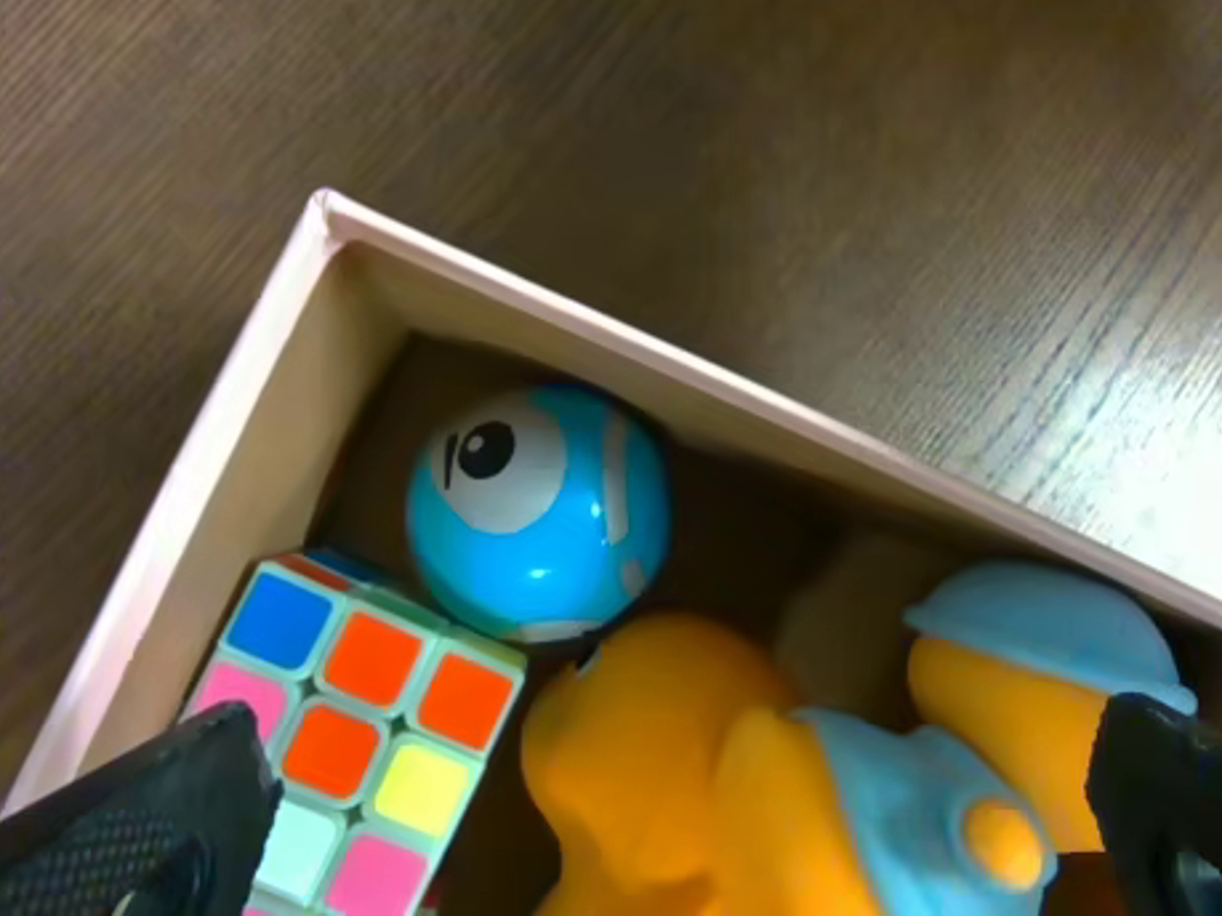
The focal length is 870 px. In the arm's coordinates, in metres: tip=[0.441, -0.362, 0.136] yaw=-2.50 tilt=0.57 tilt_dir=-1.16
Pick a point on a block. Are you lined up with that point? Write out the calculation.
Block: pixel (334, 741)
Where the gripper would land: (619, 635)
Gap right in the picture ≈ -0.056 m
Gap up in the picture ≈ -0.018 m
Picture right, in the arm's axes = (cos(yaw), sin(yaw)) = (cos(-2.50), sin(-2.50)) = (-0.801, -0.598)
Picture up, in the arm's axes = (-sin(yaw), cos(yaw)) = (0.598, -0.801)
Move = gap right * picture right + gap up * picture up = -0.056 * (-0.801, -0.598) + (-0.018) * (0.598, -0.801) = (0.034, 0.048) m
New position = tip + move = (0.441, -0.362) + (0.034, 0.048) = (0.475, -0.314) m
Length of the move = sqrt(0.034^2 + 0.048^2) = 0.059 m
Lined up (within 0.02 m)? 0.059 >= 0.02, so no
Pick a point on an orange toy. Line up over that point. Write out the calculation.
Orange toy: pixel (637, 712)
Where the gripper would land: (619, 635)
Gap right in the picture ≈ 0.003 m
Gap up in the picture ≈ -0.015 m
Picture right, in the arm's axes = (cos(yaw), sin(yaw)) = (cos(-2.50), sin(-2.50)) = (-0.801, -0.598)
Picture up, in the arm's axes = (-sin(yaw), cos(yaw)) = (0.598, -0.801)
Move = gap right * picture right + gap up * picture up = 0.003 * (-0.801, -0.598) + (-0.015) * (0.598, -0.801) = (-0.011, 0.010) m
New position = tip + move = (0.441, -0.362) + (-0.011, 0.010) = (0.430, -0.352) m
Length of the move = sqrt((-0.011)^2 + 0.010^2) = 0.015 m
Lined up to begin with (within 0.02 m)? 0.015 < 0.02, so yes
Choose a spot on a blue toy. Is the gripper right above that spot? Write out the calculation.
Blue toy: pixel (536, 485)
Where the gripper would land: (619, 635)
Gap right in the picture ≈ -0.019 m
Gap up in the picture ≈ 0.032 m
Picture right, in the arm's axes = (cos(yaw), sin(yaw)) = (cos(-2.50), sin(-2.50)) = (-0.801, -0.598)
Picture up, in the arm's axes = (-sin(yaw), cos(yaw)) = (0.598, -0.801)
Move = gap right * picture right + gap up * picture up = -0.019 * (-0.801, -0.598) + 0.032 * (0.598, -0.801) = (0.034, -0.014) m
New position = tip + move = (0.441, -0.362) + (0.034, -0.014) = (0.475, -0.376) m
Length of the move = sqrt(0.034^2 + (-0.014)^2) = 0.037 m
Lined up (within 0.02 m)? 0.037 >= 0.02, so no
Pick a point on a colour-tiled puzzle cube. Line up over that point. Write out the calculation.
Colour-tiled puzzle cube: pixel (376, 688)
Where the gripper would land: (619, 635)
Gap right in the picture ≈ -0.049 m
Gap up in the picture ≈ -0.008 m
Picture right, in the arm's axes = (cos(yaw), sin(yaw)) = (cos(-2.50), sin(-2.50)) = (-0.801, -0.598)
Picture up, in the arm's axes = (-sin(yaw), cos(yaw)) = (0.598, -0.801)
Move = gap right * picture right + gap up * picture up = -0.049 * (-0.801, -0.598) + (-0.008) * (0.598, -0.801) = (0.034, 0.036) m
New position = tip + move = (0.441, -0.362) + (0.034, 0.036) = (0.475, -0.326) m
Length of the move = sqrt(0.034^2 + 0.036^2) = 0.050 m
Lined up to begin with (within 0.02 m)? 0.050 >= 0.02, so no
